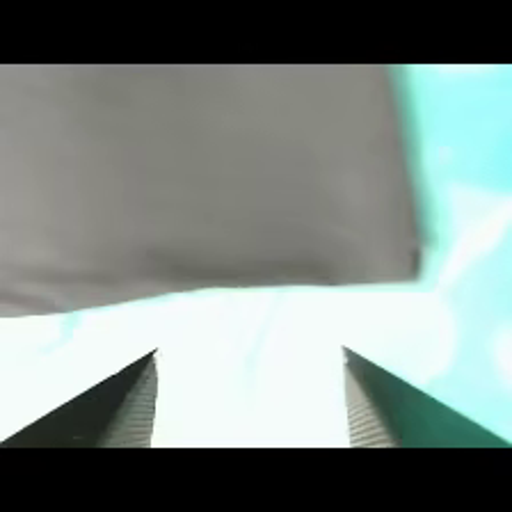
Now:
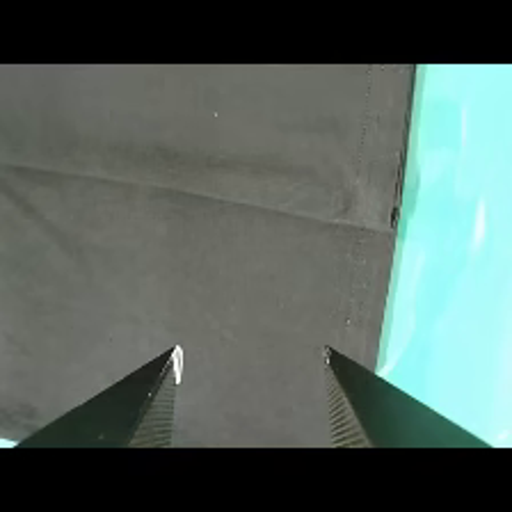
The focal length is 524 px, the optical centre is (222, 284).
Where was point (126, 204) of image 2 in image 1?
out of view
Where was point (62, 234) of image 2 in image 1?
out of view
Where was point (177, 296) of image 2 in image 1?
[62, 136]
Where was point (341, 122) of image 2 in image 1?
out of view
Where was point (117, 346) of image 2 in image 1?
[34, 227]
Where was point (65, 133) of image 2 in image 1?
out of view
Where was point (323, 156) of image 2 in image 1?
out of view
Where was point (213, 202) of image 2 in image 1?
out of view
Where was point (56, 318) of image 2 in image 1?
out of view
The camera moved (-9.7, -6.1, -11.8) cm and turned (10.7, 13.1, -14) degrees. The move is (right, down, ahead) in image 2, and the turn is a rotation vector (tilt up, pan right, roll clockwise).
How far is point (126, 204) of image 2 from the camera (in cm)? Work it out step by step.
Same point in image 1: out of view, so can't triangulate
Depth by eye ≈ 36.8 cm
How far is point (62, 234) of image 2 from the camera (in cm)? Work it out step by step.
Same point in image 1: out of view, so can't triangulate
Depth by eye ≈ 39.2 cm
